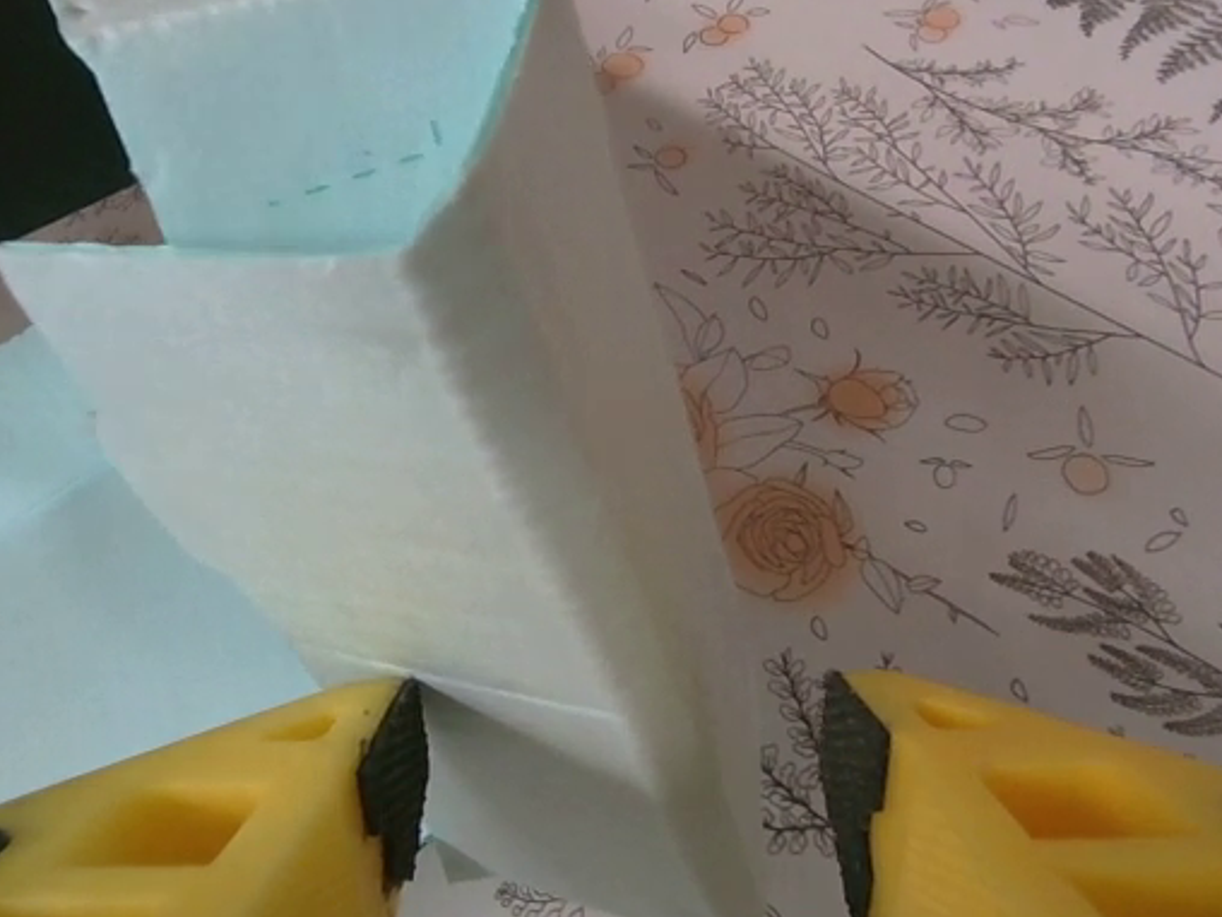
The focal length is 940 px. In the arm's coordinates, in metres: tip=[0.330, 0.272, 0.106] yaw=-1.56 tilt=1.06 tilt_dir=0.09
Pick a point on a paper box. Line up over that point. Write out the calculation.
Paper box: at (378, 395)
Going straight down, the gripper lands at: (625, 718)
Offset right in the image ≈ -0.011 m
Offset up in the image ≈ 0.009 m
Image right, in the arm's axes = (cos(yaw), sin(yaw)) = (cos(-1.56), sin(-1.56)) = (0.011, -1.000)
Image up, in the arm's axes = (-sin(yaw), cos(yaw)) = (1.000, 0.011)
Move = offset right × image right + offset up × image up = -0.011 × (0.011, -1.000) + 0.009 × (1.000, 0.011) = (0.009, 0.011) m
Target = tip + move = (0.330, 0.272) + (0.009, 0.011) = (0.339, 0.283) m
Distance to move = √(0.009² + 0.011²) = 0.014 m
Lined up already (within 0.02 m)? 0.014 < 0.02, so yes
